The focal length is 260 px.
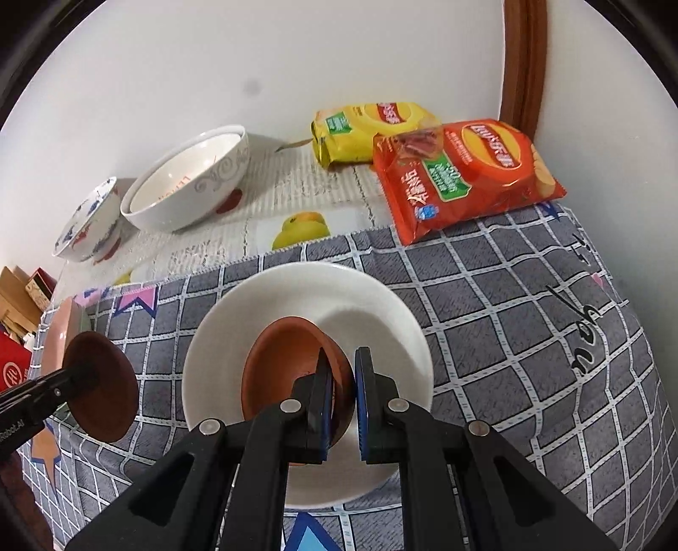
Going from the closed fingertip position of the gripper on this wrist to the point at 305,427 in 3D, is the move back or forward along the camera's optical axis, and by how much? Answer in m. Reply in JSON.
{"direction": "back", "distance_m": 0.056}

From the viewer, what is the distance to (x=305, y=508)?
0.08m

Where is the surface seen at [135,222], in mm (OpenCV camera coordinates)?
(-241, -77, 224)

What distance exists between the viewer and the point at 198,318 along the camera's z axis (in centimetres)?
20.0

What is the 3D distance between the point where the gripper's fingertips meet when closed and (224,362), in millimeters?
68

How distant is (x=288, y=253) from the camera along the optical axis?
222 mm

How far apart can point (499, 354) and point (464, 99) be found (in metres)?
0.43

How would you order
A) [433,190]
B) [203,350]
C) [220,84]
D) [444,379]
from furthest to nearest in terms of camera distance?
[220,84] → [433,190] → [444,379] → [203,350]

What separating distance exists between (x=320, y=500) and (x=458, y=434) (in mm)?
60

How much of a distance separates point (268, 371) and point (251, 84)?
38.9 centimetres

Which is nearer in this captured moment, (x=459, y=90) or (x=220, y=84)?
(x=220, y=84)

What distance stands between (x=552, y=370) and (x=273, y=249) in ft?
0.80

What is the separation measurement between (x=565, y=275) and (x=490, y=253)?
0.08 metres

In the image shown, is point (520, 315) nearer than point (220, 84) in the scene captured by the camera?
Yes

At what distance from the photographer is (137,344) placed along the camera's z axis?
0.20 m

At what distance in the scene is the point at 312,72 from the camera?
0.28 metres

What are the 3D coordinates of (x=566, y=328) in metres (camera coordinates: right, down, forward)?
(0.163, 0.029, 0.138)

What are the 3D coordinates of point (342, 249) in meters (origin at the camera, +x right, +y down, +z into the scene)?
(-0.002, -0.032, 0.214)

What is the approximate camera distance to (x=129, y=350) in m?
0.19

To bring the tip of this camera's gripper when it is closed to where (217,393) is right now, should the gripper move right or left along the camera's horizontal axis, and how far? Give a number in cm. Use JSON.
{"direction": "left", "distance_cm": 6.9}

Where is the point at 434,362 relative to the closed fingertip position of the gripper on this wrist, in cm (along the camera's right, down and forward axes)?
(5.7, 1.0, 2.7)

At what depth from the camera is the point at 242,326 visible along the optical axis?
140mm

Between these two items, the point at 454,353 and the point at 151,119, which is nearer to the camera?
the point at 454,353

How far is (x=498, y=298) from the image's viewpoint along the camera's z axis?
0.17m

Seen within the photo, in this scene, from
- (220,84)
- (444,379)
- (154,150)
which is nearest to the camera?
(444,379)

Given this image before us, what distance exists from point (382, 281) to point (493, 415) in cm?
12.1

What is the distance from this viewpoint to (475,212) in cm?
19.4
